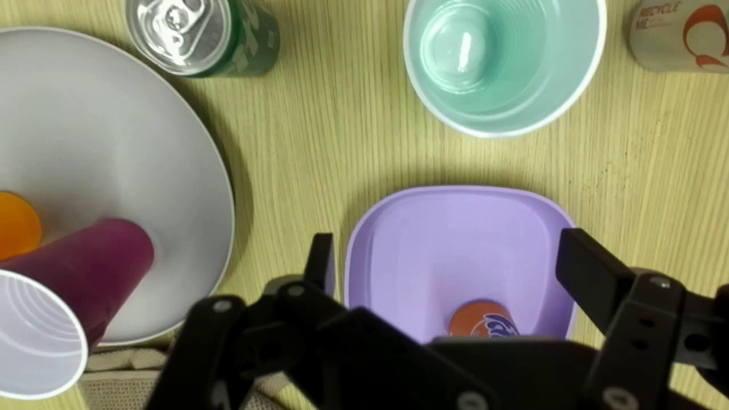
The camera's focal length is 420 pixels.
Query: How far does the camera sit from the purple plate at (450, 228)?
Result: 344 millimetres
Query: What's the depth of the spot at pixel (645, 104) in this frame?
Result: 311 millimetres
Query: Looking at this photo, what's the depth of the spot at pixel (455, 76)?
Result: 310 millimetres
